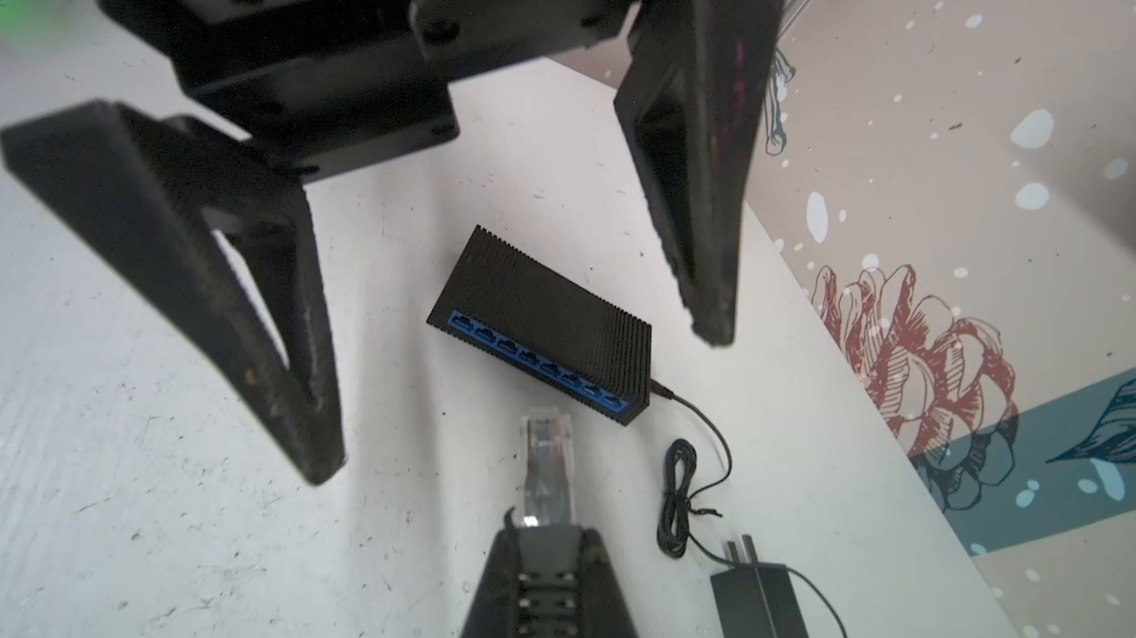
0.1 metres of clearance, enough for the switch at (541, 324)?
yes
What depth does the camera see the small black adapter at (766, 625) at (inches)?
8.6 inches
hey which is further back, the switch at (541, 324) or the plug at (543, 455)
the switch
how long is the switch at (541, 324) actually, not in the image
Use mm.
140 millimetres
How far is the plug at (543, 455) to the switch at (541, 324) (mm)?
177 millimetres
